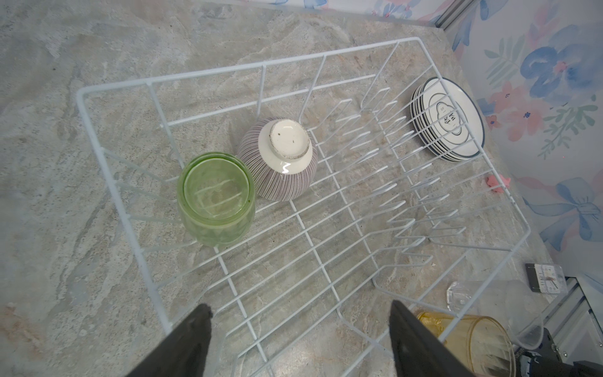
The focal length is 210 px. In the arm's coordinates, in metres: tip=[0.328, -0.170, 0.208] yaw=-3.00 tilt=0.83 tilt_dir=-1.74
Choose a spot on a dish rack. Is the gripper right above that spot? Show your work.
Dish rack: at (394, 220)
Where the gripper would land: (246, 284)
Gap right in the image ≈ 0.254 m
Gap up in the image ≈ 0.091 m
Image right, in the arm's axes = (cos(yaw), sin(yaw)) = (cos(-3.00), sin(-3.00)) = (-0.990, -0.141)
Image up, in the arm's axes = (-sin(yaw), cos(yaw)) = (0.141, -0.990)
Move = gap right * image right + gap up * image up = 0.254 * (-0.990, -0.141) + 0.091 * (0.141, -0.990) = (-0.239, -0.126) m
Goal = tip + move = (0.328, -0.170) + (-0.239, -0.126) = (0.089, -0.296) m
Distance to move = sqrt((-0.239)^2 + (-0.126)^2) = 0.270 m
Lined up (within 0.02 m)? 0.270 >= 0.02, so no
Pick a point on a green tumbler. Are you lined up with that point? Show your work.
Green tumbler: at (216, 189)
Where the gripper would land: (246, 284)
Gap right in the image ≈ -0.041 m
Gap up in the image ≈ 0.079 m
Image right, in the arm's axes = (cos(yaw), sin(yaw)) = (cos(-3.00), sin(-3.00)) = (-0.990, -0.141)
Image up, in the arm's axes = (-sin(yaw), cos(yaw)) = (0.141, -0.990)
Move = gap right * image right + gap up * image up = -0.041 * (-0.990, -0.141) + 0.079 * (0.141, -0.990) = (0.052, -0.072) m
Goal = tip + move = (0.328, -0.170) + (0.052, -0.072) = (0.380, -0.242) m
Distance to move = sqrt(0.052^2 + (-0.072)^2) = 0.089 m
Lined up (within 0.02 m)? 0.089 >= 0.02, so no
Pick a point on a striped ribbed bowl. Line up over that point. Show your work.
Striped ribbed bowl: at (267, 153)
Where the gripper would land: (246, 284)
Gap right in the image ≈ 0.007 m
Gap up in the image ≈ 0.137 m
Image right, in the arm's axes = (cos(yaw), sin(yaw)) = (cos(-3.00), sin(-3.00)) = (-0.990, -0.141)
Image up, in the arm's axes = (-sin(yaw), cos(yaw)) = (0.141, -0.990)
Move = gap right * image right + gap up * image up = 0.007 * (-0.990, -0.141) + 0.137 * (0.141, -0.990) = (0.012, -0.137) m
Goal = tip + move = (0.328, -0.170) + (0.012, -0.137) = (0.340, -0.307) m
Distance to move = sqrt(0.012^2 + (-0.137)^2) = 0.138 m
Lined up before the move (within 0.02 m)? 0.138 >= 0.02, so no
